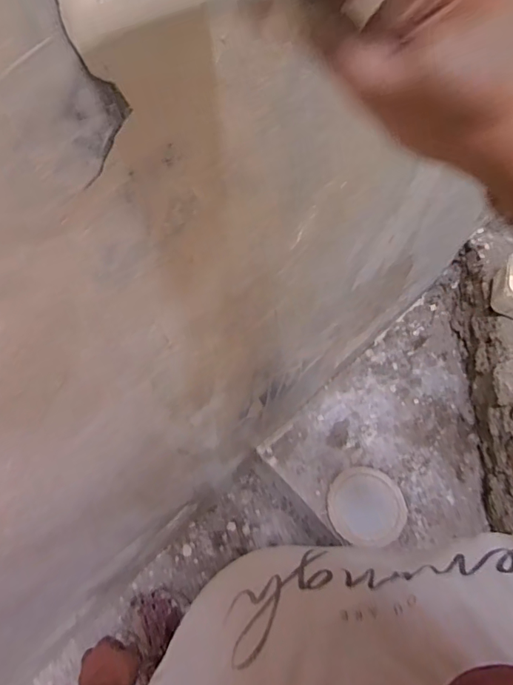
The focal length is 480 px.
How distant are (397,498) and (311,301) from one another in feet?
1.91

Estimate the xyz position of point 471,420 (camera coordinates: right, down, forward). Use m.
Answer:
(0.504, 0.183, 1.117)

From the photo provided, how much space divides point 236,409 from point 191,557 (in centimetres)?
58.9

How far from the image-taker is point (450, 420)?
1.14 meters

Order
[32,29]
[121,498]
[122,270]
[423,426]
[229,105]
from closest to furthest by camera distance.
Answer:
[32,29], [229,105], [122,270], [121,498], [423,426]

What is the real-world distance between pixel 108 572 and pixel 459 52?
0.96m

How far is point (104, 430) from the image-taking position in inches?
19.12

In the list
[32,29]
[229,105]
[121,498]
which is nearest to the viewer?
[32,29]

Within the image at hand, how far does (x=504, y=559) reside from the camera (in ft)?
1.02

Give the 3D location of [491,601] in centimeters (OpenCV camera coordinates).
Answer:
(13.7, 15.1, 28.0)

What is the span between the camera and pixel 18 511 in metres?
0.46

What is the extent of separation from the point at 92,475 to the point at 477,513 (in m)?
0.85

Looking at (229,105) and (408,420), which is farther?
(408,420)

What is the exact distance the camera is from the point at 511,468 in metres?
0.95

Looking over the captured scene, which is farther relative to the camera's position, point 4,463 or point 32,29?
point 4,463

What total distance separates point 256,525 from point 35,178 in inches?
44.32

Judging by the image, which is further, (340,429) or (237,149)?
(340,429)

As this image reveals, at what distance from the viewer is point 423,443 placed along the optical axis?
111.9 centimetres

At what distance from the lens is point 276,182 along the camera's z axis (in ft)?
1.27

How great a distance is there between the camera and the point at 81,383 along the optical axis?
39.3cm

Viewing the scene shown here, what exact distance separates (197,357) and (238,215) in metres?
0.19

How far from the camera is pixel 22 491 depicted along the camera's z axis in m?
0.45

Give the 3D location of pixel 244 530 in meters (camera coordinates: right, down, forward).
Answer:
(-0.030, 0.473, 1.202)
